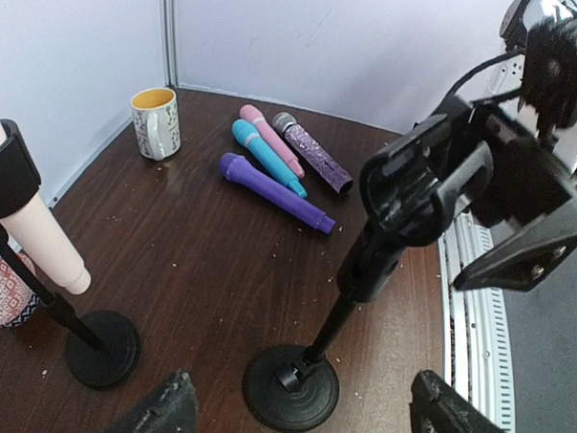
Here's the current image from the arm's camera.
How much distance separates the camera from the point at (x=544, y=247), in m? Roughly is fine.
Close to 0.12 m.
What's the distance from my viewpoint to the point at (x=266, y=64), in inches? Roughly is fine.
About 31 in.
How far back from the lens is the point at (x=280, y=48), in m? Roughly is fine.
It's roughly 0.74 m from the lens.
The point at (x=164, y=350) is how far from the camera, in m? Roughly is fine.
0.37 m, roughly.
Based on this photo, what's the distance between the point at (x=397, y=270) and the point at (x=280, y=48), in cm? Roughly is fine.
Around 61 cm, point to point.
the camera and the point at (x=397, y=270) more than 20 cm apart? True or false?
true
